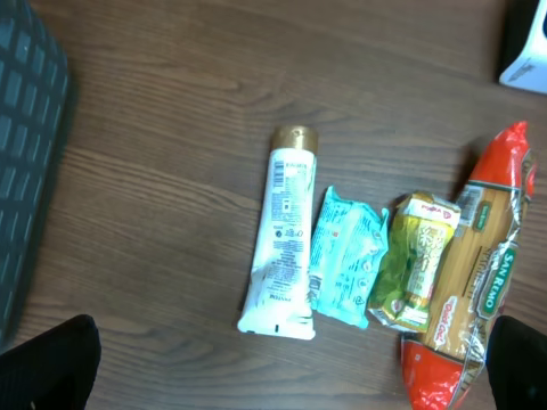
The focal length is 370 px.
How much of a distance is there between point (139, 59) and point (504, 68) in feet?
1.36

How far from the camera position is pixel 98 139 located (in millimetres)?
415

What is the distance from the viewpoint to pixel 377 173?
0.41 meters

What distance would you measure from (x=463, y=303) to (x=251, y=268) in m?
0.22

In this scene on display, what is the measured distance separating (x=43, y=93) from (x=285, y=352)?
0.34m

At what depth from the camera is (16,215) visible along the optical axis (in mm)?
332

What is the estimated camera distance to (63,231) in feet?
1.32

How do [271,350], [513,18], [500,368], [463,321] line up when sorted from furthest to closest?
[513,18] > [271,350] > [463,321] > [500,368]

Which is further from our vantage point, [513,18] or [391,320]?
[513,18]

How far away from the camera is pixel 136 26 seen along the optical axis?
1.413 feet

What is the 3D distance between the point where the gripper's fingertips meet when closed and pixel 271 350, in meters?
0.32

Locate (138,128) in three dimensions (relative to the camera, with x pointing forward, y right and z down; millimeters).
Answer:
(417, -150, -86)

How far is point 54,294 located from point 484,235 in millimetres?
451

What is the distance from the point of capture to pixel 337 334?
1.298 ft

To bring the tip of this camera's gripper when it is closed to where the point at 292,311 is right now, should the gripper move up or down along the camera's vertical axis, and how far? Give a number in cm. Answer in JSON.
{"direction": "down", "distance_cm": 7.0}

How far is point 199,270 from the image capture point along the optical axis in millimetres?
401

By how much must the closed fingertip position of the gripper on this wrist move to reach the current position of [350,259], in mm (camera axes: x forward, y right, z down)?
(285, 77, 22)

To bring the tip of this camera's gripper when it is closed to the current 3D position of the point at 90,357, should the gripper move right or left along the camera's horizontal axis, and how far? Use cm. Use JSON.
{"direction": "left", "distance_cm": 4.9}

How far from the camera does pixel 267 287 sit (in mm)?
367

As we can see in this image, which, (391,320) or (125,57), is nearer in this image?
(391,320)

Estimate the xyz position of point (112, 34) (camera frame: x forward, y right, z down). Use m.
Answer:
(0.429, -0.184, -0.195)

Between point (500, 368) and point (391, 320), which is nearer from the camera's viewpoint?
point (500, 368)

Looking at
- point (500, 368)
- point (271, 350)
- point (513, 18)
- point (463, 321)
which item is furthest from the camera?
point (513, 18)

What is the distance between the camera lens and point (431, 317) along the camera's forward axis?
0.37 metres

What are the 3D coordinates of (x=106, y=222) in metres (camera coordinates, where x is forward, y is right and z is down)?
(0.405, -0.180, 0.019)

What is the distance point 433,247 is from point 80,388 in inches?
12.79

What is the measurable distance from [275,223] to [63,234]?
23.0cm
